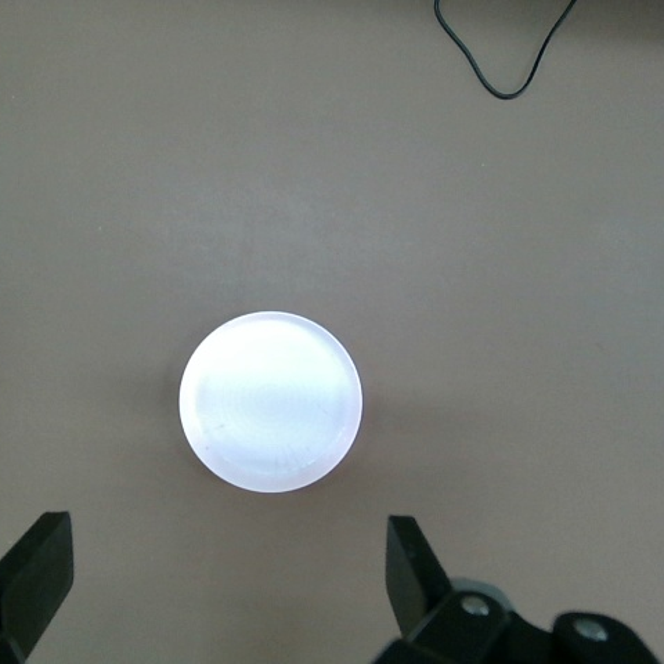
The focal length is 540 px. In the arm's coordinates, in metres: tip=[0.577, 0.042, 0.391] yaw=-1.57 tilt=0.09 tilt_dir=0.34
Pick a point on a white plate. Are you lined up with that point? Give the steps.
White plate: pixel (271, 390)
Where the gripper would land: (268, 381)
Error right in the picture ≈ 0.004 m
Error up in the picture ≈ -0.010 m
Picture right, in the arm's axes = (cos(yaw), sin(yaw)) = (cos(-1.57), sin(-1.57)) = (0.001, -1.000)
Picture up, in the arm's axes = (-sin(yaw), cos(yaw)) = (1.000, 0.001)
Move = error right × picture right + error up × picture up = 0.004 × (0.001, -1.000) + (-0.010) × (1.000, 0.001) = (-0.010, -0.004) m
New position = tip + move = (0.577, 0.042) + (-0.010, -0.004) = (0.567, 0.038) m
Distance to move = √((-0.010)² + (-0.004)²) = 0.011 m
Lined up (within 0.02 m)? 0.011 < 0.02, so yes
